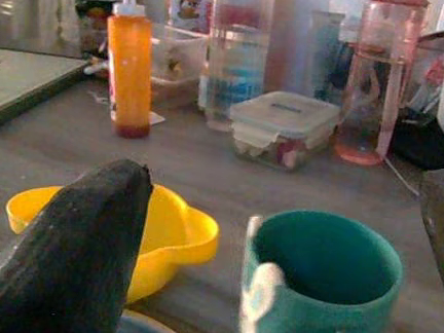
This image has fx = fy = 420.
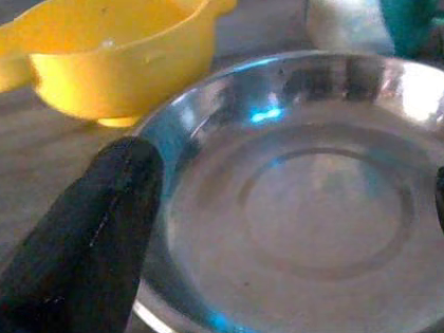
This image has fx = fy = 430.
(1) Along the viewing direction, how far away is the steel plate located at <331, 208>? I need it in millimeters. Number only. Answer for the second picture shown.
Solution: 167
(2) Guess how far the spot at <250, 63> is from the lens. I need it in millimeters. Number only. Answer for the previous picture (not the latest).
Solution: 578
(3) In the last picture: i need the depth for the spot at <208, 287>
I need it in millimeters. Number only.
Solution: 152
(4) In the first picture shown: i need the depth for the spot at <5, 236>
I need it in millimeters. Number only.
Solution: 348
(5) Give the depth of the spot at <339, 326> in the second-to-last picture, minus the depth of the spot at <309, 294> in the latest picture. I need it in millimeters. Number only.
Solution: 30
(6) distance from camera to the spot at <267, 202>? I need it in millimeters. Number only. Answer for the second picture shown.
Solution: 175
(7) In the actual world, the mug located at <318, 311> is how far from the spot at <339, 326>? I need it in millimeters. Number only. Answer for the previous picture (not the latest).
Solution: 11
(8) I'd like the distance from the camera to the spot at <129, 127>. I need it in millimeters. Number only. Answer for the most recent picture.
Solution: 231
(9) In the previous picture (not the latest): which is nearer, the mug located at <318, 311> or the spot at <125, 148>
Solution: mug located at <318, 311>
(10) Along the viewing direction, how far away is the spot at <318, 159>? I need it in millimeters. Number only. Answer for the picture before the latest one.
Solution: 531
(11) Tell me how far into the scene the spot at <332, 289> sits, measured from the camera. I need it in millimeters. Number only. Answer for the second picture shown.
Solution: 142
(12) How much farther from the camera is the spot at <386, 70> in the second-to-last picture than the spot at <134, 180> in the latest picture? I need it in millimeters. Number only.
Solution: 407
